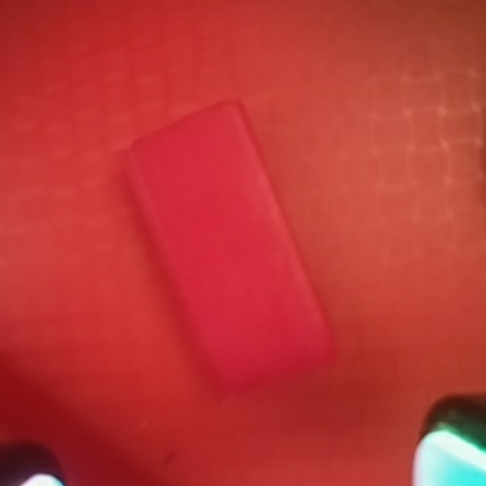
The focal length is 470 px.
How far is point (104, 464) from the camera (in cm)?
11.5
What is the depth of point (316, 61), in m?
0.109
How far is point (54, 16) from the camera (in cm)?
11.0
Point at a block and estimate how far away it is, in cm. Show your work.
Position in the image: (228, 246)
Edges: (175, 123), (277, 381)
Size in the image = sqrt((277 - 175)^2 + (381 - 123)^2) = 277 px
Real size: about 6.0 cm
Depth = focal length * real size / size in the image = 470 * 6.0 / 277 = 10.2 cm
